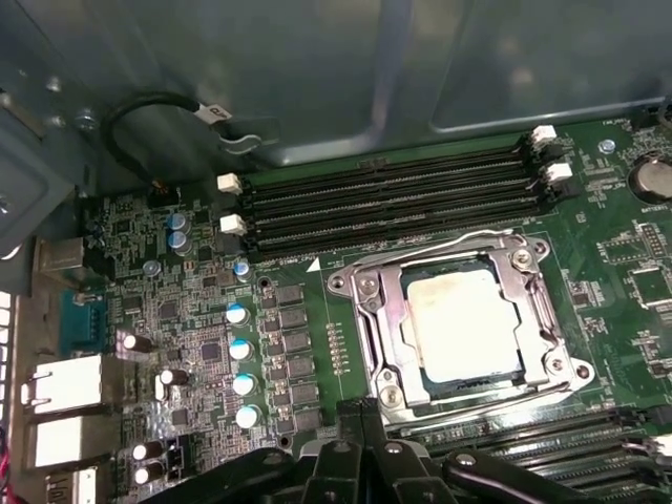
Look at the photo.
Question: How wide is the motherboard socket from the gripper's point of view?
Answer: 0.084 metres.

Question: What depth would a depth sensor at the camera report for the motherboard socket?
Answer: 0.173 metres.

